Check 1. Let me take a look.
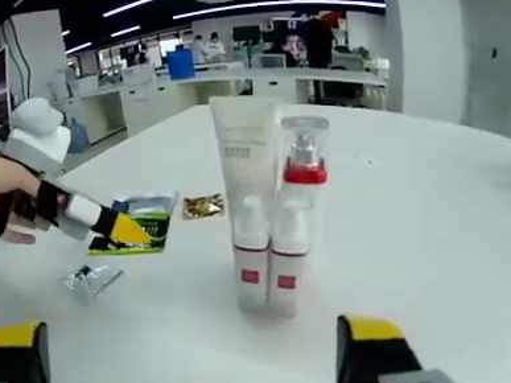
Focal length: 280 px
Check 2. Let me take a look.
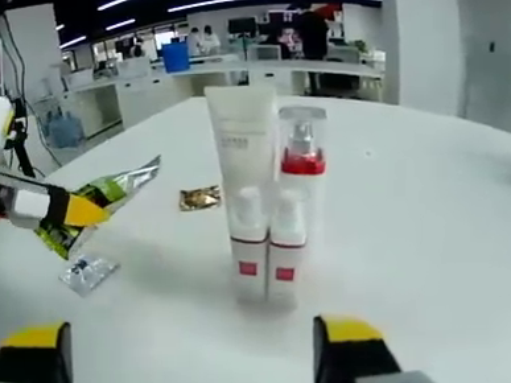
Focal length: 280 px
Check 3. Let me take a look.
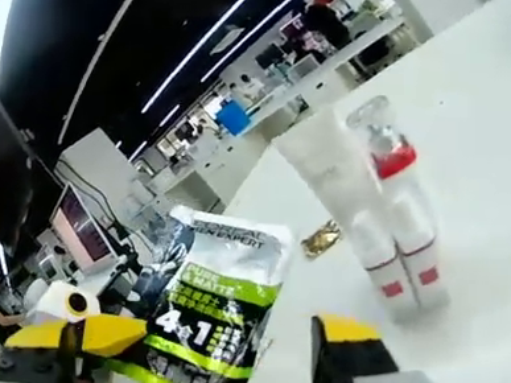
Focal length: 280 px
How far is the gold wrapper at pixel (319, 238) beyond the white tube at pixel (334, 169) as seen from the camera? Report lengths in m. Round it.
0.2 m
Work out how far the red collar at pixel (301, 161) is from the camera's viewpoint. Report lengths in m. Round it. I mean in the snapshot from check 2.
0.2 m
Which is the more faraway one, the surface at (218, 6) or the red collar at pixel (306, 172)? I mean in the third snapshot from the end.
the surface at (218, 6)
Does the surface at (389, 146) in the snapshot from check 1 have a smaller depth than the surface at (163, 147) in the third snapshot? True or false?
true
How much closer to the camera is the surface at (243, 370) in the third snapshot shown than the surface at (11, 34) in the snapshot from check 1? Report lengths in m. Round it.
2.3 m
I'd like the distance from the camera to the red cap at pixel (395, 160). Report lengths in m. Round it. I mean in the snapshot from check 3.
0.2 m
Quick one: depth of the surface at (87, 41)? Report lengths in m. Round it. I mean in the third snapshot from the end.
4.4 m
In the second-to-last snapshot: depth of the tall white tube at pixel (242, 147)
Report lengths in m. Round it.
0.2 m
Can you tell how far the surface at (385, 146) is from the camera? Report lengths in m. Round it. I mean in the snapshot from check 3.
0.2 m
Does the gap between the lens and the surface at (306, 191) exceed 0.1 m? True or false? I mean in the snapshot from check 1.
true
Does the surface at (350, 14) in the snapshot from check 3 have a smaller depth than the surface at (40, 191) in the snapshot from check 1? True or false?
false
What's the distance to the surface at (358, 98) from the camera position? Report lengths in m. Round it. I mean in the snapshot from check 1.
2.8 m
